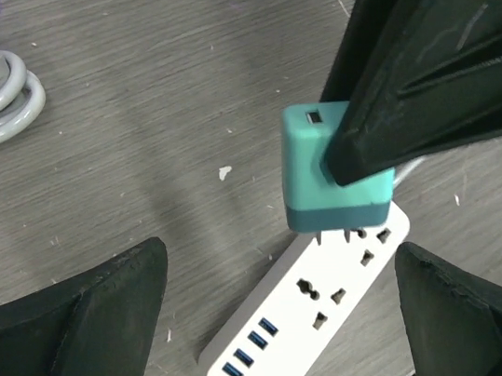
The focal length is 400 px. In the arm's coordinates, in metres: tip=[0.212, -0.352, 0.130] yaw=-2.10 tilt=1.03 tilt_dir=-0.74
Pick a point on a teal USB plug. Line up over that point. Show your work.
Teal USB plug: at (326, 207)
Going straight down, the gripper lands at: (223, 251)
Gap right in the picture ~ 0.015 m
Gap up in the picture ~ 0.017 m
Picture right, in the arm's axes = (cos(yaw), sin(yaw)) = (cos(-2.10), sin(-2.10)) = (-0.505, -0.863)
Picture up, in the arm's axes = (-sin(yaw), cos(yaw)) = (0.863, -0.505)
Move = gap right * picture right + gap up * picture up = 0.015 * (-0.505, -0.863) + 0.017 * (0.863, -0.505) = (0.007, -0.022) m
Goal = tip + move = (0.212, -0.352) + (0.007, -0.022) = (0.219, -0.374) m
Distance to move = sqrt(0.007**2 + (-0.022)**2) = 0.023 m
Already lined up (within 0.02 m)? 0.023 >= 0.02, so no
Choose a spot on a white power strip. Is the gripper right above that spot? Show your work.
White power strip: at (261, 354)
Going straight down, the gripper lands at: (223, 251)
Gap right in the picture ~ 0.019 m
Gap up in the picture ~ -0.057 m
Picture right, in the arm's axes = (cos(yaw), sin(yaw)) = (cos(-2.10), sin(-2.10)) = (-0.505, -0.863)
Picture up, in the arm's axes = (-sin(yaw), cos(yaw)) = (0.863, -0.505)
Move = gap right * picture right + gap up * picture up = 0.019 * (-0.505, -0.863) + (-0.057) * (0.863, -0.505) = (-0.059, 0.012) m
Goal = tip + move = (0.212, -0.352) + (-0.059, 0.012) = (0.153, -0.340) m
Distance to move = sqrt((-0.059)**2 + 0.012**2) = 0.060 m
Lined up (within 0.02 m)? 0.060 >= 0.02, so no
